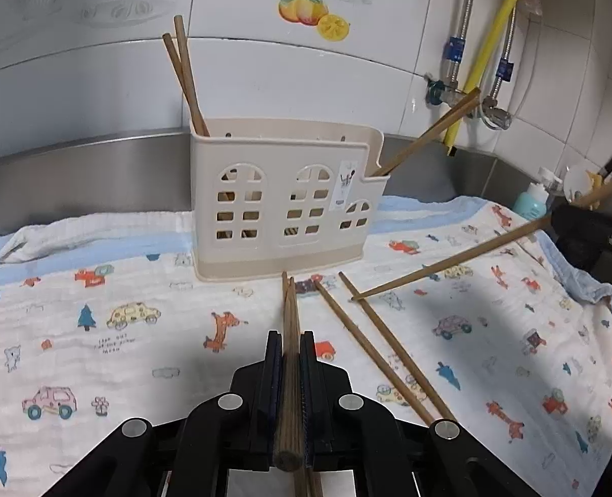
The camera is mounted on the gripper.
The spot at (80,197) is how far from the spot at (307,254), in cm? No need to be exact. 26 cm
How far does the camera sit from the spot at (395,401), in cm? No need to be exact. 22 cm
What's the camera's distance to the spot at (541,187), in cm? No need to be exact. 47 cm
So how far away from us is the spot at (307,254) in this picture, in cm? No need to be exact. 32 cm
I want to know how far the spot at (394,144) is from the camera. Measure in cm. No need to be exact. 45 cm
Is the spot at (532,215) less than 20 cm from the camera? no
